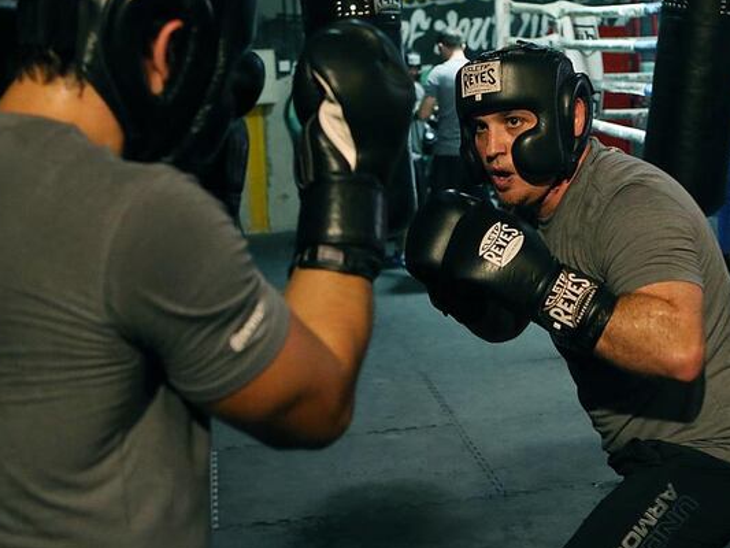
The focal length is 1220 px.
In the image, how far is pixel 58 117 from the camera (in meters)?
1.27

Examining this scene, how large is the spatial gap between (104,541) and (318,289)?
0.35m

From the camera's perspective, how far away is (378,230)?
4.60ft

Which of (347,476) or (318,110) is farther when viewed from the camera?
(347,476)

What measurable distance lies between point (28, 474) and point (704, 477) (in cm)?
143

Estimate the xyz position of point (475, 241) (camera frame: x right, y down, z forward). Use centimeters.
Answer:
(21, -6, 226)

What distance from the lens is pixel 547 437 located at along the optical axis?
181 inches

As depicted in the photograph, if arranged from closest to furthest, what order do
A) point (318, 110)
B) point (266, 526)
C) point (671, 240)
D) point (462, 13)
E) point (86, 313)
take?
1. point (86, 313)
2. point (318, 110)
3. point (671, 240)
4. point (266, 526)
5. point (462, 13)

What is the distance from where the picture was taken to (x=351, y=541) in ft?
12.2

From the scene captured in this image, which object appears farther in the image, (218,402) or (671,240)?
(671,240)

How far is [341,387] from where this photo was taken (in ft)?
4.12

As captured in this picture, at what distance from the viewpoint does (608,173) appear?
2388 mm

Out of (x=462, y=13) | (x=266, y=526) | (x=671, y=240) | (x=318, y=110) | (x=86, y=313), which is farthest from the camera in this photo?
(x=462, y=13)

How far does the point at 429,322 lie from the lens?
678 centimetres

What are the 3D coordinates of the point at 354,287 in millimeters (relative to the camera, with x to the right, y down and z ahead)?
(-12, 14, 1346)

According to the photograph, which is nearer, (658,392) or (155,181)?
(155,181)

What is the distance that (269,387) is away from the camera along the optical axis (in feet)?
3.91

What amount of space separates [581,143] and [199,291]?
4.79 feet

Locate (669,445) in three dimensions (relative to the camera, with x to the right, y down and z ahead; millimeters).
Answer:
(573, 324, 2279)

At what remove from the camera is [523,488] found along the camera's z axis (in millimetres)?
4084

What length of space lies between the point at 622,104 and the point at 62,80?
1129cm

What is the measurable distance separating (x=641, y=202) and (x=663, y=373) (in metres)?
0.34

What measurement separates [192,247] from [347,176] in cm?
32
